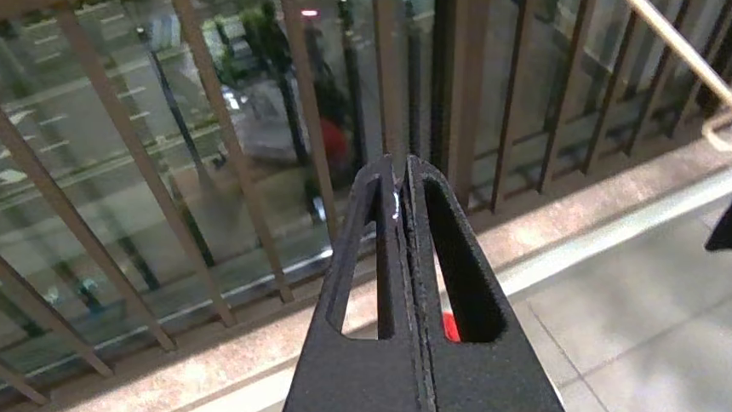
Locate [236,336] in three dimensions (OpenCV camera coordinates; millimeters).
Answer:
(-282, 283, 1191)

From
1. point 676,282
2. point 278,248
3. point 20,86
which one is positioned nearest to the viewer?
point 20,86

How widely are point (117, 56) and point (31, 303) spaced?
473 mm

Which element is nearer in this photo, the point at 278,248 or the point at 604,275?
the point at 278,248

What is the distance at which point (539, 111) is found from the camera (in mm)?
1118

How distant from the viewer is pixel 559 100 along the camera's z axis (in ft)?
3.62

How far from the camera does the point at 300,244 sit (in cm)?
110.5

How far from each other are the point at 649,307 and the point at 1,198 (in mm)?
1494

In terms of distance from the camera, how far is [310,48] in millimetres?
792

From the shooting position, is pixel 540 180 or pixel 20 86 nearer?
pixel 20 86

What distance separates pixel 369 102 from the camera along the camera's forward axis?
0.91 m

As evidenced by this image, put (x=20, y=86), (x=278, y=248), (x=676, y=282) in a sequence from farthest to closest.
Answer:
(x=676, y=282), (x=278, y=248), (x=20, y=86)

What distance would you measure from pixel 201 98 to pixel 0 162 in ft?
0.90

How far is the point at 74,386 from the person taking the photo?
1.09 m

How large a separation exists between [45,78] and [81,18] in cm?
9.6

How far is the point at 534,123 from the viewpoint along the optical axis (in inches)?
44.86

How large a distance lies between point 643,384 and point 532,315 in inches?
11.93

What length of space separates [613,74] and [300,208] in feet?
2.23

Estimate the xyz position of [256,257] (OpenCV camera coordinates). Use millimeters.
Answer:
(-215, 100, 1077)

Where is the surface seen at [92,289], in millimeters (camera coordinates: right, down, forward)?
(-473, 145, 938)

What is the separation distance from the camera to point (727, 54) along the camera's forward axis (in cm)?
126.9

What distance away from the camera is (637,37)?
3.572 ft
